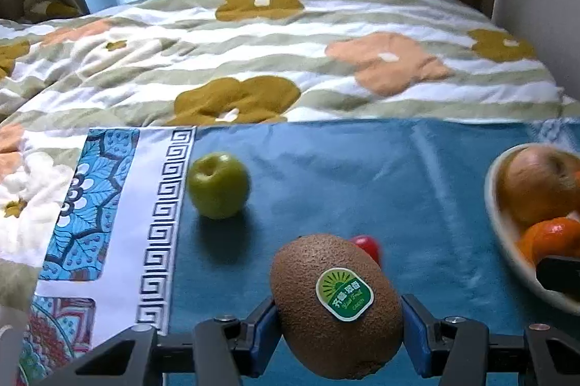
> If the image is split into two equal columns numbered 0 and 1 from the left, which holds the teal cloth at <406, 184>, column 0 or column 1?
Column 1
> If this photo were flipped top to bottom, would the kiwi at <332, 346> appear to the left or right of the green apple?
Right
> Numbering the items starting from the image's right edge, which gets number 1, the kiwi or the green apple?
The kiwi
> Starting a slow downward pan at the top of the picture, which would a viewer see before the other: the green apple or the kiwi?
The green apple
> Suppose someone insists the kiwi is not closer to the camera than the green apple. Are they wrong or right?
Wrong
> If this photo were flipped top to bottom, which half would the part of the bowl at <506, 245> appear in, right or left?
Right
